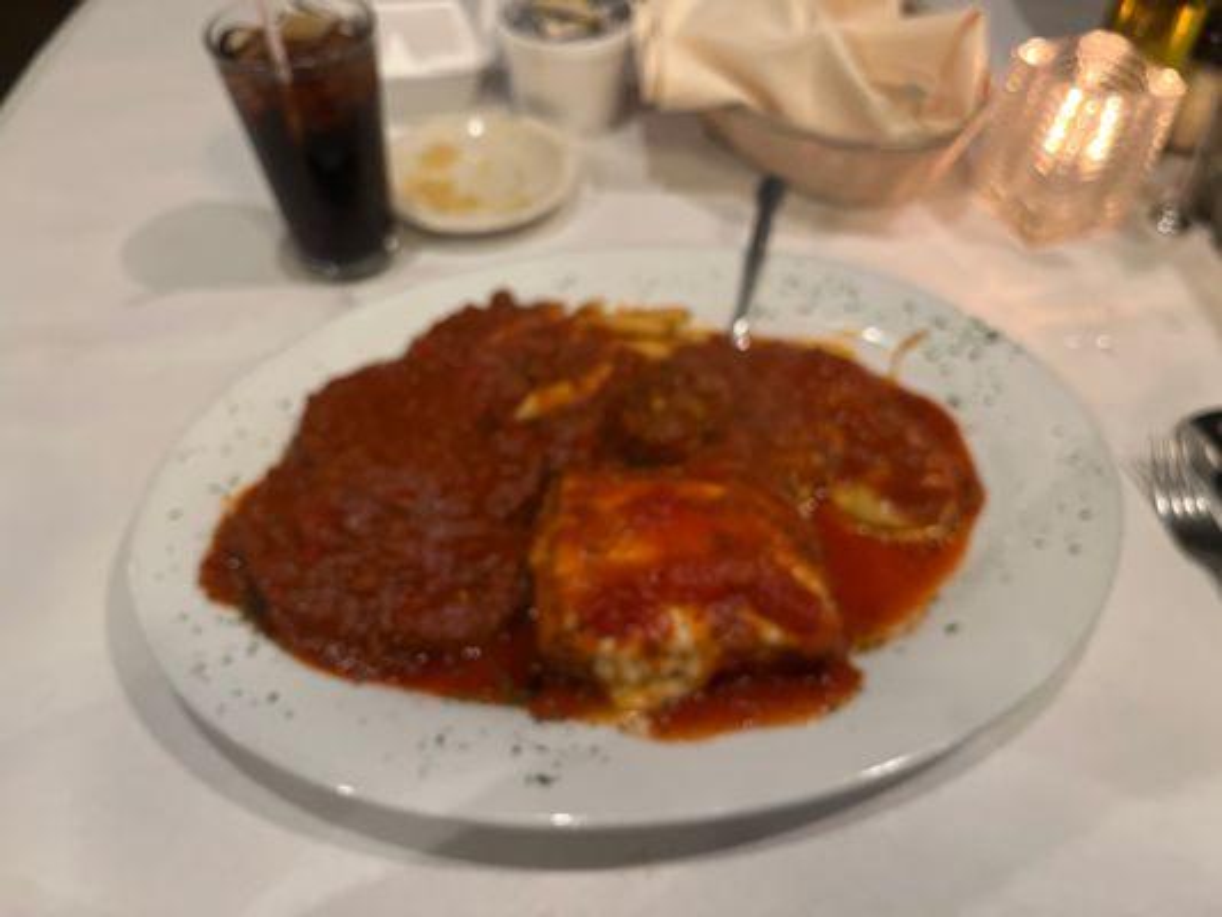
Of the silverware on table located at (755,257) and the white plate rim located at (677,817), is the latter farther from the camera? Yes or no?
no
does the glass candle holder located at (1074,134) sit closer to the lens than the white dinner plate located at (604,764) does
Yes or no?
no
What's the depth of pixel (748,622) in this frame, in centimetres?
approximately 56.8 centimetres
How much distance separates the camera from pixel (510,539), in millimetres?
approximately 614 millimetres
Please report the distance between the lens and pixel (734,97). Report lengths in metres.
approximately 0.762 metres
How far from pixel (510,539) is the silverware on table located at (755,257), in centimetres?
approximately 19.3 centimetres
